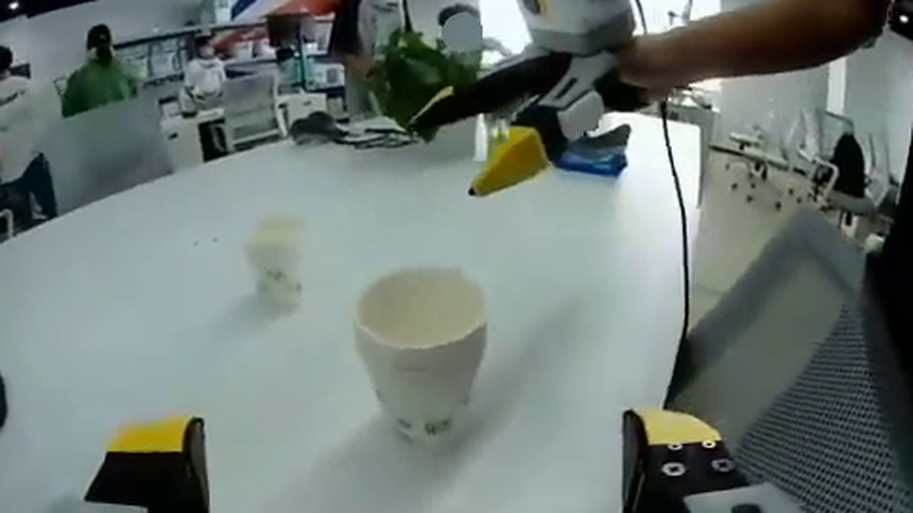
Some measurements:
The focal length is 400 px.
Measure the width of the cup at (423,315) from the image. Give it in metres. I'd estimate 0.062 metres.
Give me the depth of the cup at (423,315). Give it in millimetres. 238 millimetres or so.
